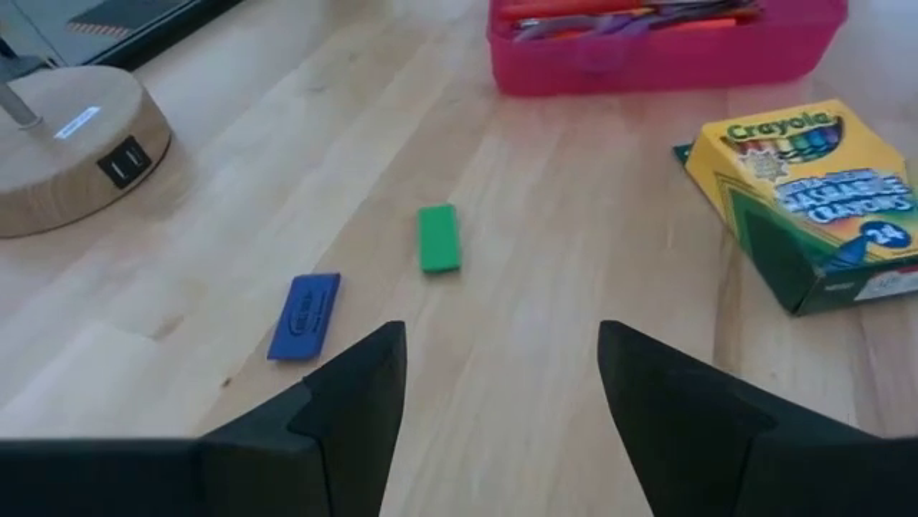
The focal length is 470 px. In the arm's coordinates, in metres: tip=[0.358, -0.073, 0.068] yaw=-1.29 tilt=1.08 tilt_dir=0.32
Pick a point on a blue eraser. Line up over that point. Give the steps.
Blue eraser: at (304, 316)
Where the gripper would land: (505, 457)
Error right in the image ≈ -0.087 m
Error up in the image ≈ 0.062 m
Image right, in the arm's axes = (cos(yaw), sin(yaw)) = (cos(-1.29), sin(-1.29)) = (0.277, -0.961)
Image up, in the arm's axes = (-sin(yaw), cos(yaw)) = (0.961, 0.277)
Move = error right × image right + error up × image up = -0.087 × (0.277, -0.961) + 0.062 × (0.961, 0.277) = (0.035, 0.101) m
Goal = tip + move = (0.358, -0.073) + (0.035, 0.101) = (0.393, 0.028) m
Distance to move = √(0.035² + 0.101²) = 0.107 m
Lined up before the move (within 0.02 m)? 0.107 ≥ 0.02, so no
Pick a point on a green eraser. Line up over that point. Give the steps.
Green eraser: at (441, 239)
Where the gripper would land: (505, 457)
Error right in the image ≈ -0.027 m
Error up in the image ≈ 0.105 m
Image right, in the arm's axes = (cos(yaw), sin(yaw)) = (cos(-1.29), sin(-1.29)) = (0.277, -0.961)
Image up, in the arm's axes = (-sin(yaw), cos(yaw)) = (0.961, 0.277)
Move = error right × image right + error up × image up = -0.027 × (0.277, -0.961) + 0.105 × (0.961, 0.277) = (0.093, 0.055) m
Goal = tip + move = (0.358, -0.073) + (0.093, 0.055) = (0.451, -0.018) m
Distance to move = √(0.093² + 0.055²) = 0.108 m
Lined up before the move (within 0.02 m)? 0.108 ≥ 0.02, so no
